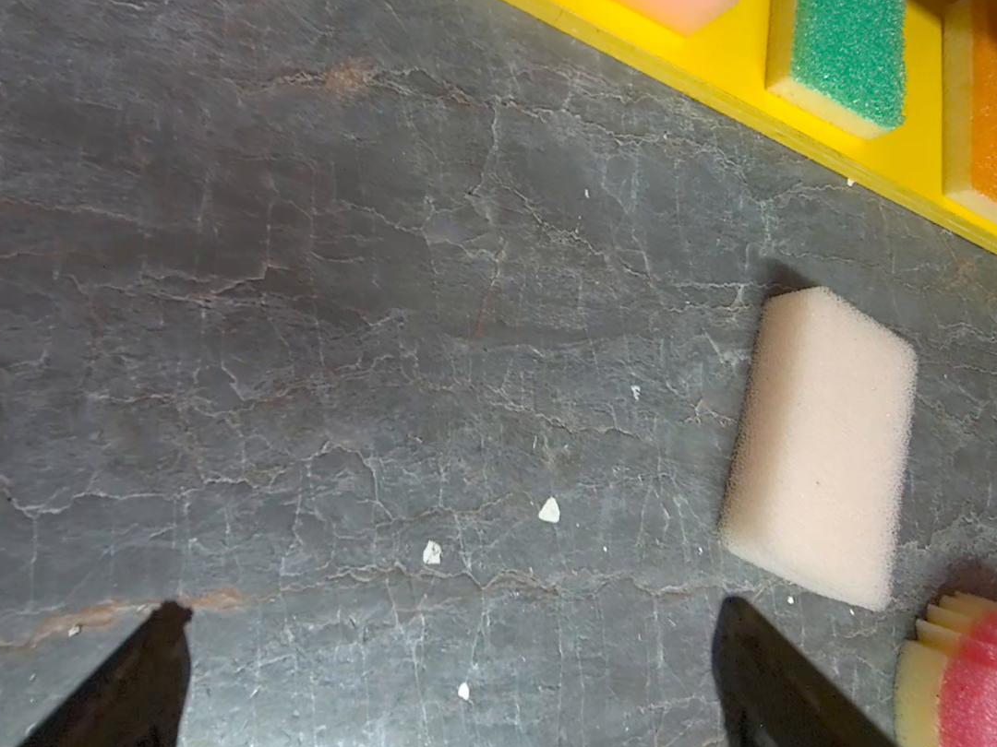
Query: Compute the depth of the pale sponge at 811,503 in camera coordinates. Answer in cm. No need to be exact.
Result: around 25 cm
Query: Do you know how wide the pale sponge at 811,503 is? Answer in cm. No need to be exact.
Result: around 7 cm
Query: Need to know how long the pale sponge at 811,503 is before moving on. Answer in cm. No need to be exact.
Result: around 11 cm
